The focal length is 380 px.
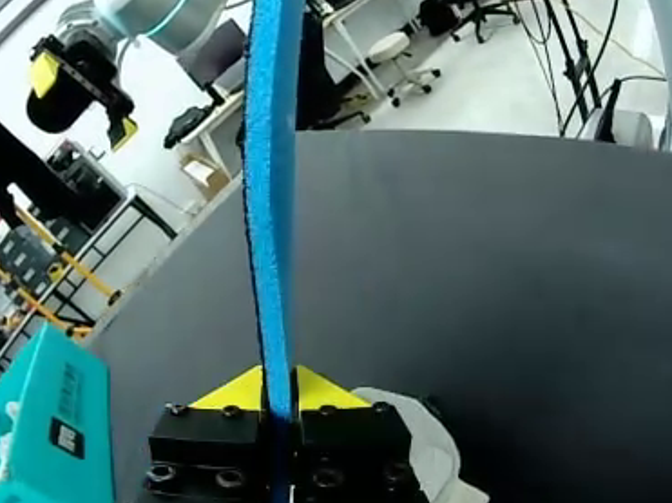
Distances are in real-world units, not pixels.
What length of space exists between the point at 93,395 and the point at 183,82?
2.84 metres

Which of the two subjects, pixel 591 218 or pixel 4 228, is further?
pixel 4 228

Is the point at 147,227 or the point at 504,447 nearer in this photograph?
the point at 504,447

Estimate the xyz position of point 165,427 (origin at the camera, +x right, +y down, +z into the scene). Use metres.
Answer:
(-0.037, 0.041, 0.075)

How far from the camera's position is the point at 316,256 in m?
0.50

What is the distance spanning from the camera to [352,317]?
387mm

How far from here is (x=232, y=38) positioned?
2.68 m

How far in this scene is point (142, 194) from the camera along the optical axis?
2.79 meters

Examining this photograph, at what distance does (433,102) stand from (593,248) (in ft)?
7.79

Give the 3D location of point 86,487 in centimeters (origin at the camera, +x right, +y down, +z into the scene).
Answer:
(-29.1, 30.4, 33.1)

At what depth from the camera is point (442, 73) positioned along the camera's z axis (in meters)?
2.58

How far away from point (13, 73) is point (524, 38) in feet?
12.84

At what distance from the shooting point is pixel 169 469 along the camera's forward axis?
0.07m

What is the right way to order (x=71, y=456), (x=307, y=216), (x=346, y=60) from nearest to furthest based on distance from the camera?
(x=71, y=456) → (x=307, y=216) → (x=346, y=60)

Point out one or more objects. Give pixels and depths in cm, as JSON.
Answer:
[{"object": "insole", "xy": [279, 123], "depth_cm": 6.5}]

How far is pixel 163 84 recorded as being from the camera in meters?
2.62

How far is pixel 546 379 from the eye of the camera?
22.9cm

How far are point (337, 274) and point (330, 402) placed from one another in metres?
0.35
